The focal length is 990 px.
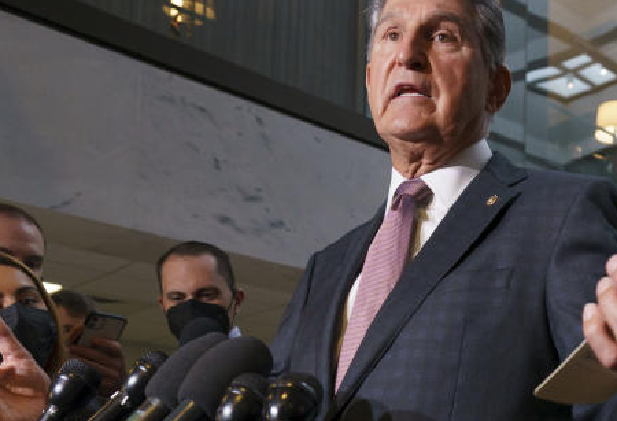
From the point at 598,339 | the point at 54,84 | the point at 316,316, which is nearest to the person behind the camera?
the point at 598,339

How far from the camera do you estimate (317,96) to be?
4662 millimetres

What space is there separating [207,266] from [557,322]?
80.6 inches

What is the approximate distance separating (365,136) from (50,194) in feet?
5.39

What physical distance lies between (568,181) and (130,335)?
268 inches

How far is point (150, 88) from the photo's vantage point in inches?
160

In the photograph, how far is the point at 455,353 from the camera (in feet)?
2.83

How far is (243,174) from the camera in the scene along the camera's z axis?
428 centimetres

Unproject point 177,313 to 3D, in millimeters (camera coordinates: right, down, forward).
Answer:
(-340, 271, 2617)

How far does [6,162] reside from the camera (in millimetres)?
3603

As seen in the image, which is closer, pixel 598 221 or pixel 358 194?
pixel 598 221

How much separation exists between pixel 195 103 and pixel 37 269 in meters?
1.55

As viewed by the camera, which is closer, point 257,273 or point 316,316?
point 316,316

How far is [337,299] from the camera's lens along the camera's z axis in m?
1.04

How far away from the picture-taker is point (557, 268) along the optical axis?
0.87 m

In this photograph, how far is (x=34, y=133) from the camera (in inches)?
145

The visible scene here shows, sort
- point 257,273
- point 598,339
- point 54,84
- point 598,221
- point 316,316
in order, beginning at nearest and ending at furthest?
1. point 598,339
2. point 598,221
3. point 316,316
4. point 54,84
5. point 257,273

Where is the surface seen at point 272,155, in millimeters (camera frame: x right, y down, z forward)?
(-153, -236, 4404)

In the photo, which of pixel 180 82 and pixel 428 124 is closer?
pixel 428 124

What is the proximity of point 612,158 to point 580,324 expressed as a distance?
589 centimetres

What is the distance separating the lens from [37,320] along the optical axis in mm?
1708

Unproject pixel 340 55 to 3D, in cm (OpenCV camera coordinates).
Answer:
(16, -74, 483)

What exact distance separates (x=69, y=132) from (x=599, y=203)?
3095 millimetres
